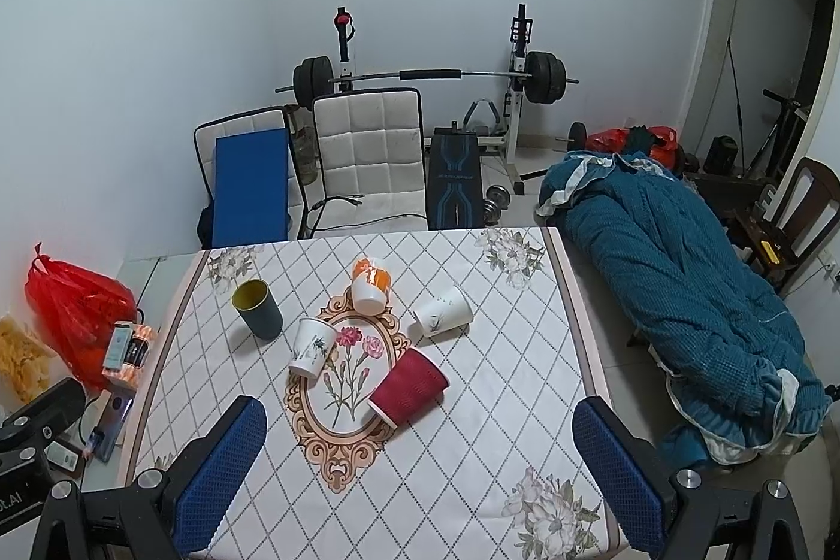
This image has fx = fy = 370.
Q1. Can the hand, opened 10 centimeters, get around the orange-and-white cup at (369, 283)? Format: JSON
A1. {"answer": true}

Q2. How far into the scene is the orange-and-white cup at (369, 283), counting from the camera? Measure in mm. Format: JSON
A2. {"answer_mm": 656}

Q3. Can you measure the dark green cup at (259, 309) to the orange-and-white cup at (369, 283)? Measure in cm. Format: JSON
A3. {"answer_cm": 20.2}

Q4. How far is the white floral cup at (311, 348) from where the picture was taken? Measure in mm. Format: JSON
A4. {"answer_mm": 584}

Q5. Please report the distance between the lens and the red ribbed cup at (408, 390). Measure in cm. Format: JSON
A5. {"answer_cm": 52.6}

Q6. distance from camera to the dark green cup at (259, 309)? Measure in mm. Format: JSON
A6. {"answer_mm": 591}

